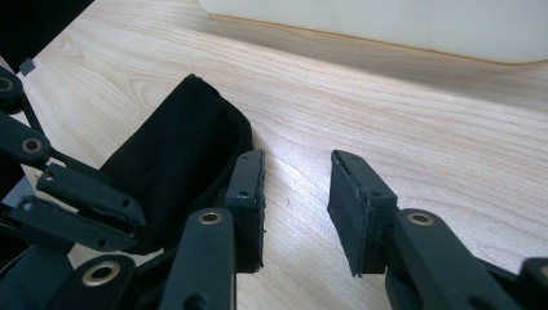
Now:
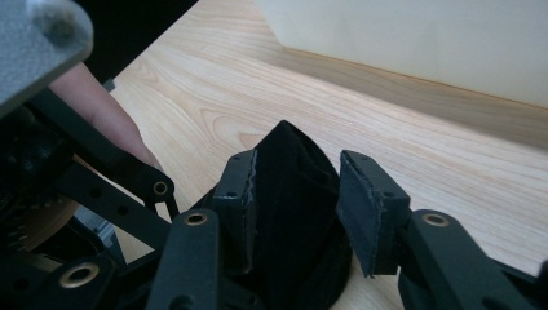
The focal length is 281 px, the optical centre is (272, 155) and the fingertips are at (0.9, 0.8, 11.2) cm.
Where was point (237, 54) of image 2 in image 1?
[164, 24]
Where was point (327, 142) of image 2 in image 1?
[246, 96]
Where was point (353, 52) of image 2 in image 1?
[268, 11]
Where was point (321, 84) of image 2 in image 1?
[243, 45]
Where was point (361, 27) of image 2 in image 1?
out of view
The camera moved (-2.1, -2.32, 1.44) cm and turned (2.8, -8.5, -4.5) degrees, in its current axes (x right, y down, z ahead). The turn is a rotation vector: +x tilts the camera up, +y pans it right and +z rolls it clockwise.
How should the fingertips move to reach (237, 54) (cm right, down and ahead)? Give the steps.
Same point in image 1: (164, 24)
Lens distortion: small
Corrected for the turn = (164, 24) rotated by (-2.8, 8.5, 4.5) degrees = (221, 39)
Parallax in x = 221 − 237 = -16 px
Pixels from centre = 221 − 272 = -51 px
Depth = (focal length × move right − pixels from centre × move ahead) ÷ parallax = (281 × (-2.1) − (-51) × 1.44) ÷ (-16) = (-590.1 − (-73.44)) ÷ (-16) = -516.66 ÷ (-16) = 32.3 cm
Right of the camera = (x − centre x) × depth ÷ focal length = (237 − 272) × 32.3 ÷ 281 = -4.0 cm
Down from the camera = (y − centre y) × depth ÷ focal length = (54 − 155) × 32.3 ÷ 281 = -11.6 cm
Offset = (right, down, depth) − fingertips = (-4.0, -11.6, 32.3) − (0.9, 0.8, 11.2) = (-4.9, -12.4, 21.1) cm
If I closed now, would that point be between the fingertips? no
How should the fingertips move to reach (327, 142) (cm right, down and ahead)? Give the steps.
Same point in image 1: (246, 96)
Lens distortion: small
Corrected for the turn = (246, 96) rotated by (-2.8, 8.5, 4.5) degrees = (292, 110)
Parallax in x = 292 − 327 = -35 px
Pixels from centre = 292 − 272 = 20 px
Depth = (focal length × move right − pixels from centre × move ahead) ÷ parallax = (281 × (-2.1) − 20 × 1.44) ÷ (-35) = (-590.1 − 28.8) ÷ (-35) = -618.9 ÷ (-35) = 17.7 cm
Right of the camera = (x − centre x) × depth ÷ focal length = (327 − 272) × 17.7 ÷ 281 = 3.5 cm
Down from the camera = (y − centre y) × depth ÷ focal length = (142 − 155) × 17.7 ÷ 281 = -0.8 cm
Offset = (right, down, depth) − fingertips = (3.5, -0.8, 17.7) − (0.9, 0.8, 11.2) = (2.6, -1.6, 6.5) cm
If I closed now, would that point be between the fingertips? no
